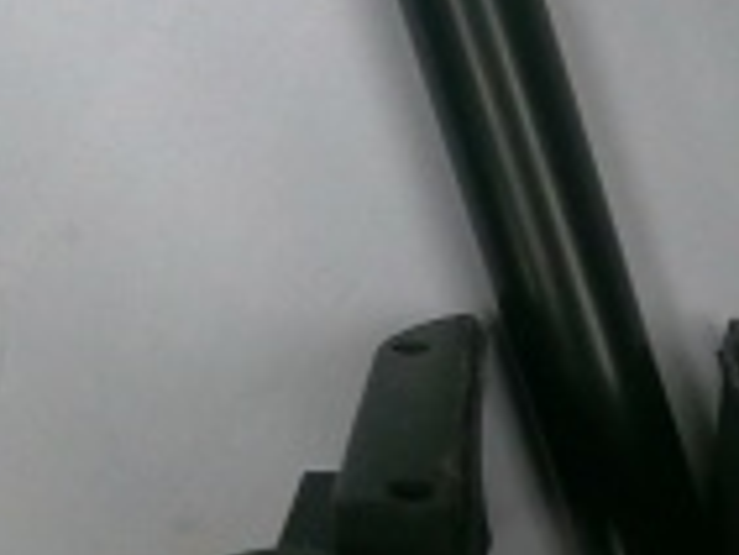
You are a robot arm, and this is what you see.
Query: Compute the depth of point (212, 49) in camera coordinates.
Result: 10.8 cm
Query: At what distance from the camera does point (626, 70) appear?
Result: 10.4 cm
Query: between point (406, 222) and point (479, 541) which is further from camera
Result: Point (406, 222)
